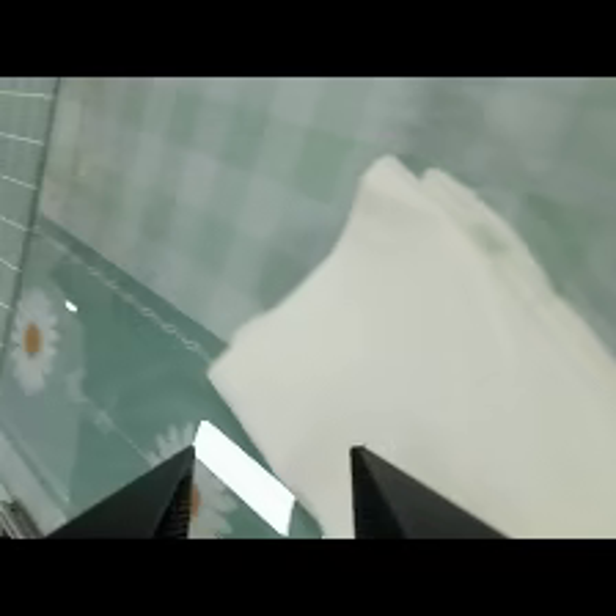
**How far does the camera sit from the spot at x=573, y=411?
[A] 28 centimeters
[B] 58 centimeters**
A

**Compare the spot at x=413, y=254 with the spot at x=39, y=422: which one is closer to the camera?
[A] the spot at x=413, y=254
[B] the spot at x=39, y=422**
A

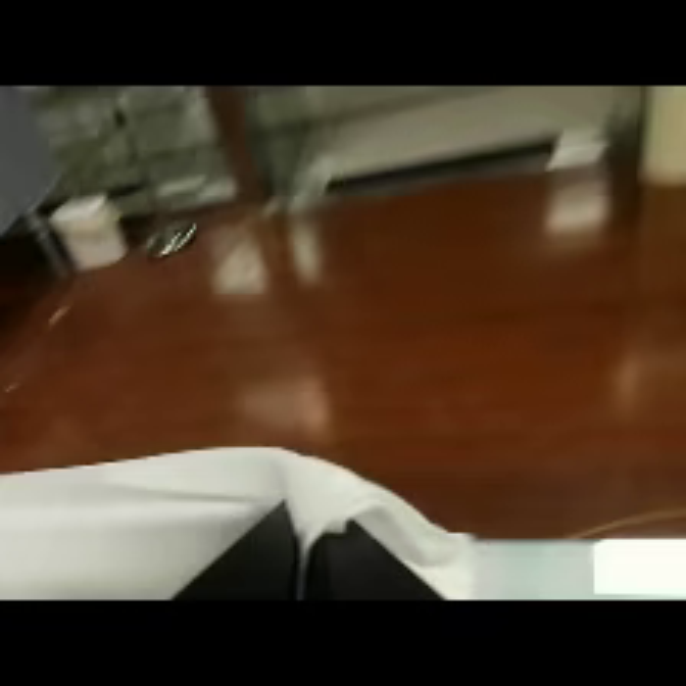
**How far does the camera sit from the spot at x=378, y=577?
[A] 14 centimeters
[B] 10 centimeters**
A

